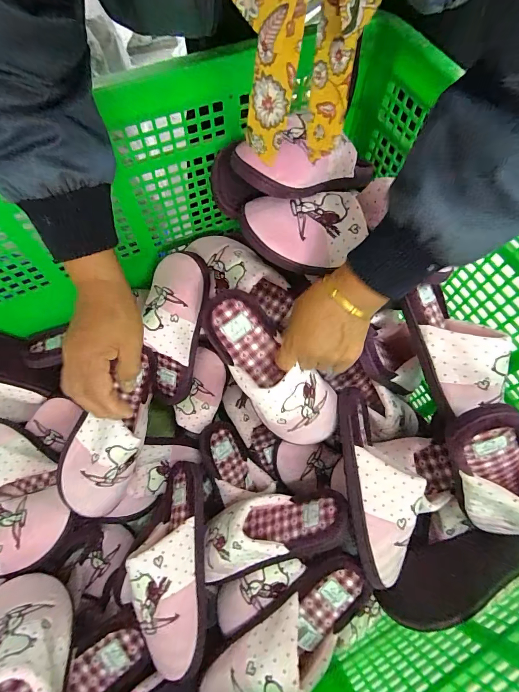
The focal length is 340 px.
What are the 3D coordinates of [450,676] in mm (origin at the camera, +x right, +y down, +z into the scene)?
(190, 329, 342)

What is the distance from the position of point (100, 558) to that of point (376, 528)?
18.21 inches

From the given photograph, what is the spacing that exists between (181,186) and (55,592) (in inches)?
21.98

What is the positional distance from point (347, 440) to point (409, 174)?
0.310 m

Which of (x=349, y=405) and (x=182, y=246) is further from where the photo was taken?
(x=182, y=246)

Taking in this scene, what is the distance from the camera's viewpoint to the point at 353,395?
1.513ft

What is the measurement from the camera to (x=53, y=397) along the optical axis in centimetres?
59.5

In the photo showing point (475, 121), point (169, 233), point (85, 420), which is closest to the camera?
point (475, 121)

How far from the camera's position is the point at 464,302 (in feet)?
1.515

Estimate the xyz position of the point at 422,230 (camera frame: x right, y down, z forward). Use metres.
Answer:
(0.129, -0.092, 0.272)

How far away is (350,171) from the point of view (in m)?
0.445

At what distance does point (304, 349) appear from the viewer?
0.365 metres

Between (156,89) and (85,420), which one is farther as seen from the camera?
(85,420)

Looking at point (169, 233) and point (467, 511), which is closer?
point (467, 511)

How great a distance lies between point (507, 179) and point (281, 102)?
0.159m

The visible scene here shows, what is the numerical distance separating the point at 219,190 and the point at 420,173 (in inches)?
9.48

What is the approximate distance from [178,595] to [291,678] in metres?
0.151

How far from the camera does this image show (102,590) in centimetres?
56.0

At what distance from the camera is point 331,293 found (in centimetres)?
34.5

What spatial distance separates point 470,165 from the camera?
0.784 ft

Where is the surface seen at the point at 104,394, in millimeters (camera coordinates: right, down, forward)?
(-150, 47, 333)

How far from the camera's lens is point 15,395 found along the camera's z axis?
557mm

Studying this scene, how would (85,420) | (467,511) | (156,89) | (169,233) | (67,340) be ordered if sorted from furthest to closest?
(169,233) → (85,420) → (467,511) → (156,89) → (67,340)
